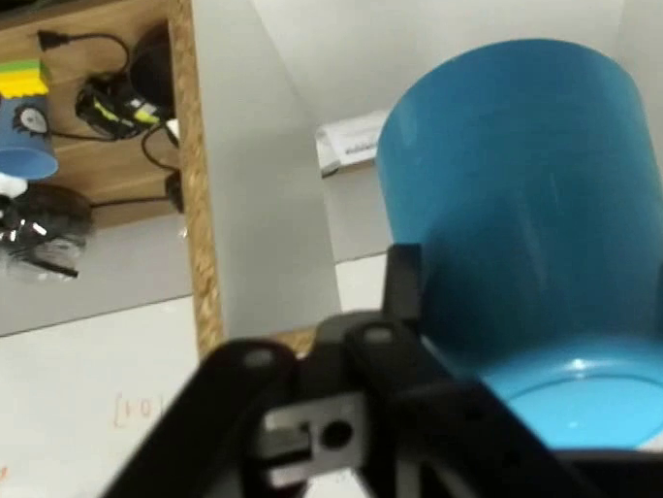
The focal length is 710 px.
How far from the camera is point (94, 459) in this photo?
125.4cm

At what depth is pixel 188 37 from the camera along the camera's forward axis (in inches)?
14.53

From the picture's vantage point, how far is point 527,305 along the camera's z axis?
0.139m

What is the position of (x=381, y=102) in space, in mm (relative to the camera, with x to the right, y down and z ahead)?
(43, -122, 598)

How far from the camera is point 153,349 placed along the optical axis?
129.0 centimetres

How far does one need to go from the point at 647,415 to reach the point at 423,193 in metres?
0.070

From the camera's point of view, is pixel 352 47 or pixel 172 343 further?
pixel 172 343

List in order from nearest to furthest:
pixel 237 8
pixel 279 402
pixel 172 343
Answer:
pixel 279 402 < pixel 237 8 < pixel 172 343

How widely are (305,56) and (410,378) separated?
46.6 cm

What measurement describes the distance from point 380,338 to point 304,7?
0.422 metres

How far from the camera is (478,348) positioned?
0.464 feet

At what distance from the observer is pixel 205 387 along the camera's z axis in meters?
0.109

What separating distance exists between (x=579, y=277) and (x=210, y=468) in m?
0.084

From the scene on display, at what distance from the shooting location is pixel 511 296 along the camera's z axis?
0.142m

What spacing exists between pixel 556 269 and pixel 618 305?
0.014 m

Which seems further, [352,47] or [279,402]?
[352,47]

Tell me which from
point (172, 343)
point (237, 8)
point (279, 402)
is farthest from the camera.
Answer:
point (172, 343)

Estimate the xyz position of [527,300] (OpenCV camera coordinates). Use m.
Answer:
(0.040, 0.010, 0.140)

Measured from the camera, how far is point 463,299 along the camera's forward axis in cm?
14.8

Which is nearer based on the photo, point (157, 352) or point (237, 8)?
point (237, 8)

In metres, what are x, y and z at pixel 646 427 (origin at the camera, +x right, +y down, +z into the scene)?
(0.067, 0.038, 0.144)

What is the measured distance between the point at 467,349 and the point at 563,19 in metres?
0.456

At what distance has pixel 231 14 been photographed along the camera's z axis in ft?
1.432
